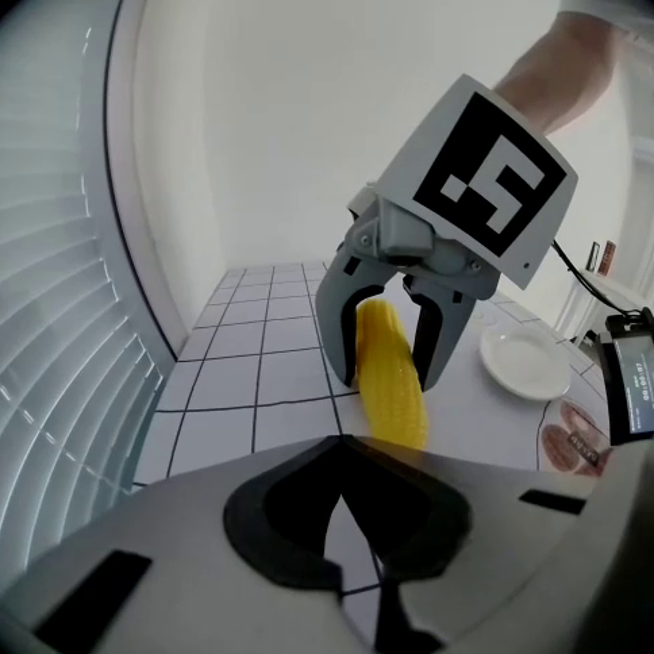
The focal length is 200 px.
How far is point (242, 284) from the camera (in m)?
0.358
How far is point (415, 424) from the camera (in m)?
0.126
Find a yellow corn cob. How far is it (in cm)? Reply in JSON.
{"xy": [391, 391], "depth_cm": 13.1}
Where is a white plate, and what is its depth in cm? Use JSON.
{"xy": [519, 357], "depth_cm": 20.1}
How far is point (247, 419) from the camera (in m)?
0.148
